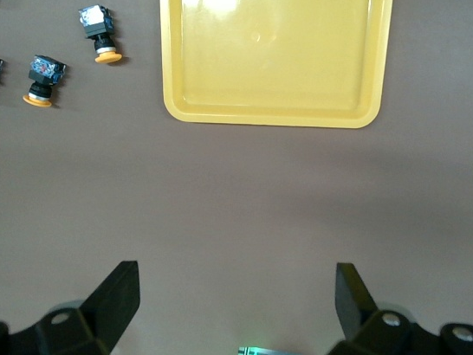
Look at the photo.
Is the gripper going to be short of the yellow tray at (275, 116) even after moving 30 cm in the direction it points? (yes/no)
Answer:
yes
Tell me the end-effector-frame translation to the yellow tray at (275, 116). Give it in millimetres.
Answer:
right: 35 mm, up: 67 mm and forward: 378 mm
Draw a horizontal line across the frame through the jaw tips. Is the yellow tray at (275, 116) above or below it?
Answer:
above
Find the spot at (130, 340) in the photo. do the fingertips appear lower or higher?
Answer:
higher
